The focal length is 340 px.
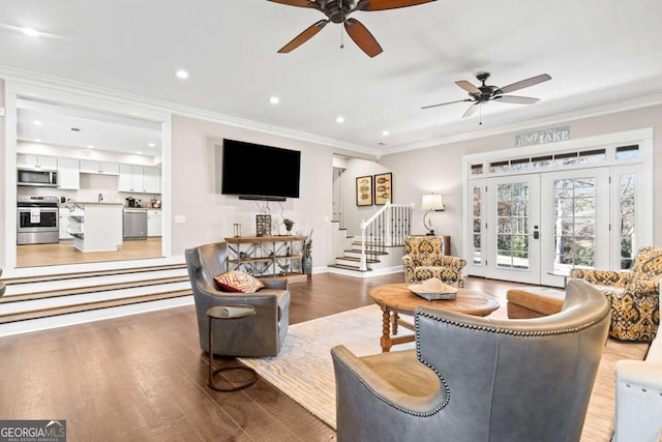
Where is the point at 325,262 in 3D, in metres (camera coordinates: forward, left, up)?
(7.59, 0.13, -0.94)

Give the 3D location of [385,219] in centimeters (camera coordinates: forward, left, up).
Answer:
(822, -133, 3)

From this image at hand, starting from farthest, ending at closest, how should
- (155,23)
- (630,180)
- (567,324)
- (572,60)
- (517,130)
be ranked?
(517,130), (630,180), (572,60), (155,23), (567,324)

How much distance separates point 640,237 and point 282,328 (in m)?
5.50

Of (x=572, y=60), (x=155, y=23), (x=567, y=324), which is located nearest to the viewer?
(x=567, y=324)

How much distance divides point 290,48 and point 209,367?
2.73 m

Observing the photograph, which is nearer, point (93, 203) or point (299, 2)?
point (299, 2)

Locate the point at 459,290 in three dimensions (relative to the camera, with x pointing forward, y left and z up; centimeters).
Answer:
(328, -126, -68)

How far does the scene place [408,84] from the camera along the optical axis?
4.52 meters

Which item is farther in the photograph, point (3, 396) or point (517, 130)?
point (517, 130)

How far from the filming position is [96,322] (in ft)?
13.0

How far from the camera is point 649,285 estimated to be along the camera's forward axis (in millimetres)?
3156

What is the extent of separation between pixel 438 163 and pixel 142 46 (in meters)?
5.93

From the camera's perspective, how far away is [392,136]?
7.28 meters

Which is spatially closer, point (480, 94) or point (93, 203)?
point (480, 94)

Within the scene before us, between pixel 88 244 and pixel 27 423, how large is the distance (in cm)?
557

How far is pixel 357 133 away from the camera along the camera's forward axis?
23.1ft

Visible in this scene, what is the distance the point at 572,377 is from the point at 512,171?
625 cm

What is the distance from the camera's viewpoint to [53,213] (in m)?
8.59

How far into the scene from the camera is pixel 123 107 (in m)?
4.97

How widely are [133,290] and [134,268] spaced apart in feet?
1.87

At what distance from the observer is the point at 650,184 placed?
4.96m

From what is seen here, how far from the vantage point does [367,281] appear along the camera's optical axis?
6.50 metres
